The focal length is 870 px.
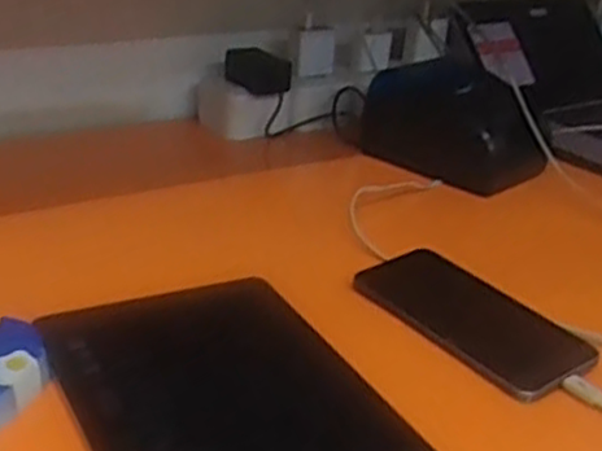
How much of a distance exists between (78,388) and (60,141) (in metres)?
0.450

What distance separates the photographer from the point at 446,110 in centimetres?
81.2

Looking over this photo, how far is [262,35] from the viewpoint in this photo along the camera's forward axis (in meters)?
0.917

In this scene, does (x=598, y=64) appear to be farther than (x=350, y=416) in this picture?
Yes

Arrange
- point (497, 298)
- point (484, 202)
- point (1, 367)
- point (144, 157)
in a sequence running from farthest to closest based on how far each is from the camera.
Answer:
point (144, 157)
point (484, 202)
point (497, 298)
point (1, 367)

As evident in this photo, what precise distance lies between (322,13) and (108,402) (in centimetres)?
56.3

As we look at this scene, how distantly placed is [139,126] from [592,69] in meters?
0.583

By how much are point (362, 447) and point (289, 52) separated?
21.86 inches

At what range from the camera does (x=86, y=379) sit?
1.594ft

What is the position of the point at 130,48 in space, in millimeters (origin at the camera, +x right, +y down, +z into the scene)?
(-174, -181, 879)

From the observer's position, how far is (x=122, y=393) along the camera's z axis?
0.479 meters

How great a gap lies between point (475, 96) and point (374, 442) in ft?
1.434

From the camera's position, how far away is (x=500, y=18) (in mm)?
1011

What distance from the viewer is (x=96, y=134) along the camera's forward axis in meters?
0.881

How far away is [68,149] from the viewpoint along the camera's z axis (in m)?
0.876

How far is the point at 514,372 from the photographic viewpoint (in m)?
0.530

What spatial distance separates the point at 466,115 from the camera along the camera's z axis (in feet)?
2.592

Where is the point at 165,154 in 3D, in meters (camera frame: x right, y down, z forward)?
(-0.142, -0.074, 0.902)

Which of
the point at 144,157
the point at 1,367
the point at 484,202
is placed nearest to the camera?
the point at 1,367

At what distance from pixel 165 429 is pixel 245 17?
0.558 meters

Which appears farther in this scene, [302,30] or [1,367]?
[302,30]

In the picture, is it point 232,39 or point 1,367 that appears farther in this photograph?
point 232,39

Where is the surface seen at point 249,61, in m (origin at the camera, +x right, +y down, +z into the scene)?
(-0.051, -0.163, 0.860)
